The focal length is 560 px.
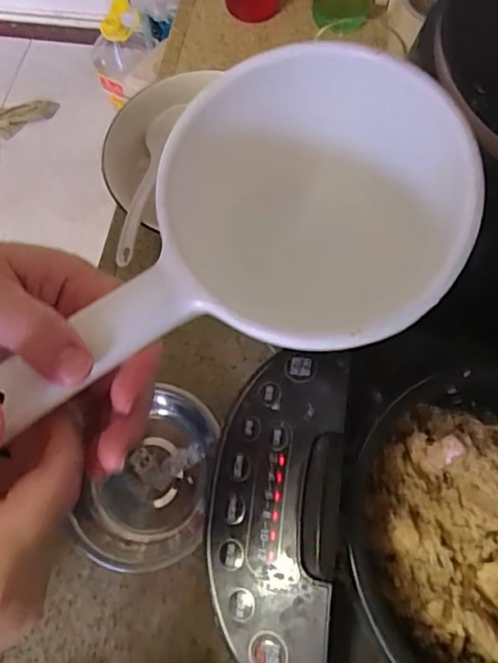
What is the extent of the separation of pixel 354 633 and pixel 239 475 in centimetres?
11.1

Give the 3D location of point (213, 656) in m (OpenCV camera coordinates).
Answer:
(-0.029, 0.256, 0.512)

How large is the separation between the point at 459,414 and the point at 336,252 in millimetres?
181

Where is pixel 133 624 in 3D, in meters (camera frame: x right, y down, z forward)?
(-0.098, 0.238, 0.522)

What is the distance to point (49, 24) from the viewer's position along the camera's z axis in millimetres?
1587

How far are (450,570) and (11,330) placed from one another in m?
0.34

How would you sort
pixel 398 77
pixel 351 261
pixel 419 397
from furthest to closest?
1. pixel 419 397
2. pixel 351 261
3. pixel 398 77

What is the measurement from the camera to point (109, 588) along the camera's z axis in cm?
52.4

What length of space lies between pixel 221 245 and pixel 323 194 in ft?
0.28

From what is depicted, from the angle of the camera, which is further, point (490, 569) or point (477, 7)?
point (490, 569)

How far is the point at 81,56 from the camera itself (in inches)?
56.83

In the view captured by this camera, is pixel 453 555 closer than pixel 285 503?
No

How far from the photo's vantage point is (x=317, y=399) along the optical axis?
379 mm

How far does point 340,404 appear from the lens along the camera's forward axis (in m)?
0.37

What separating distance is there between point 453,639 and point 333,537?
0.376 feet

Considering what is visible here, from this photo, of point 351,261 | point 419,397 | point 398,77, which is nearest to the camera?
point 398,77

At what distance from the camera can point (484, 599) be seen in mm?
414

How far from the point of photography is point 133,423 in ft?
0.85

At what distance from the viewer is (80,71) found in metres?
1.47

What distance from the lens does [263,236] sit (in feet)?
1.23

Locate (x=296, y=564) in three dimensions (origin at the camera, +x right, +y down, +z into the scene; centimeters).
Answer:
(2.7, 13.0, 35.7)

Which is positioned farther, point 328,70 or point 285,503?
point 285,503

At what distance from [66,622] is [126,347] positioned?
0.36 m
